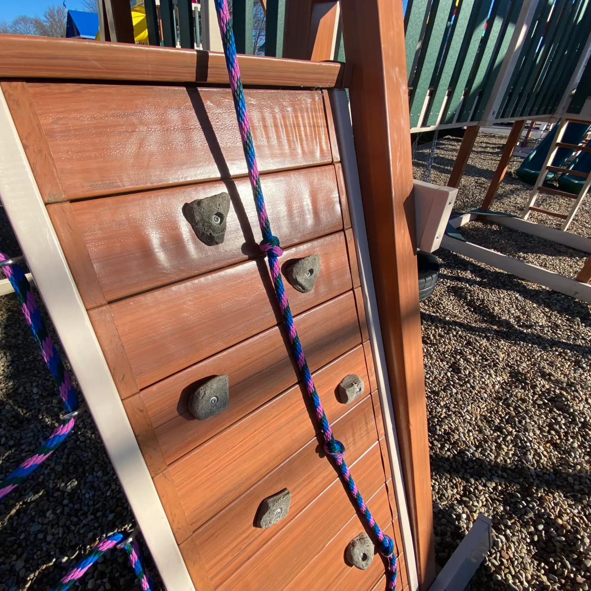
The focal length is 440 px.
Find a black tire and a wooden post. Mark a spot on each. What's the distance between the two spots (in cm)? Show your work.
Black tire: pixel (427, 274), depth ≈ 269.5 cm
Wooden post: pixel (502, 164), depth ≈ 454.2 cm
Offset in the image plane ≈ 190.9 cm
Depth offset = 454.2 - 269.5 = 184.7 cm
Total distance = √(offset in the image plane² + depth offset²) = √(190.9² + 184.7²) = 265.6 cm
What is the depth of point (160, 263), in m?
1.04
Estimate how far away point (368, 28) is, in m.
1.20
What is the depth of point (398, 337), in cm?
139.5
